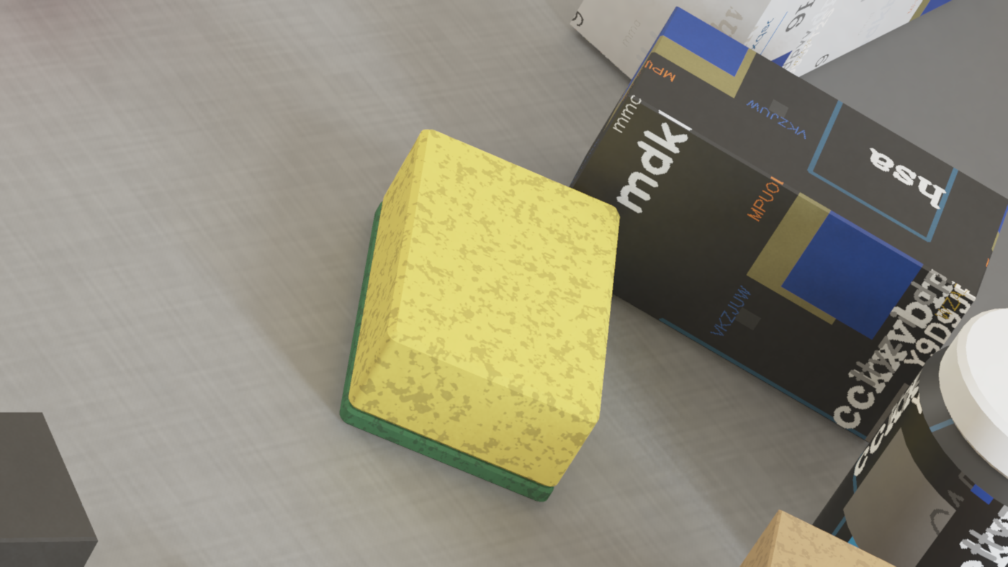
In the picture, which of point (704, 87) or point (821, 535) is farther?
point (704, 87)

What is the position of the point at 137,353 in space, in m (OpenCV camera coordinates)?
(-0.108, 0.021, 1.251)

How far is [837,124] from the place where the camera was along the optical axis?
1.369 m

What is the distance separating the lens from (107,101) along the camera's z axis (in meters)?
1.332

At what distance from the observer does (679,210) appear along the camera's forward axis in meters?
1.347

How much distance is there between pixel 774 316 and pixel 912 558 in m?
0.125

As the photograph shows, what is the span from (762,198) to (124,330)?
21.3 centimetres

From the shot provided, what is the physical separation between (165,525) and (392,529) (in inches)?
2.98

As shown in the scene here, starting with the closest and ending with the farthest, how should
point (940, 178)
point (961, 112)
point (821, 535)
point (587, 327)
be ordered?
point (821, 535) < point (587, 327) < point (940, 178) < point (961, 112)

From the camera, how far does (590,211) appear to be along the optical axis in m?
1.334

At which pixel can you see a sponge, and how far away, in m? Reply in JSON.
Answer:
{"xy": [483, 316], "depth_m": 1.271}

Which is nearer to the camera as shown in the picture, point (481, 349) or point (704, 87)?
point (481, 349)

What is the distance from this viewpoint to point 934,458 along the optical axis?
4.095ft

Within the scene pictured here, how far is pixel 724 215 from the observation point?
1.343 metres

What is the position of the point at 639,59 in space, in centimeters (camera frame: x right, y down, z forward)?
(4.6, -7.7, 146.0)

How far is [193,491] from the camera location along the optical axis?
1.218 m

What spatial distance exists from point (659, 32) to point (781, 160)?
0.413 ft

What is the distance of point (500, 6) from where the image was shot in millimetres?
1467
